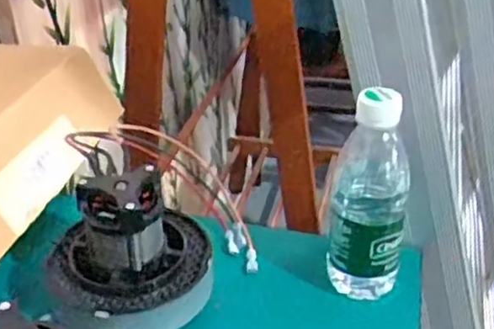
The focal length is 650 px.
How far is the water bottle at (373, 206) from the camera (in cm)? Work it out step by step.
Opposite edges: (383, 86), (356, 300)
True span ≈ 17.3 cm
Span in pixels = √((383 − 356)² + (300 − 86)²) = 216 px
Distance from the camera = focal length × true span ÷ span in pixels = 650 × 17.3 ÷ 216 = 52.1 cm
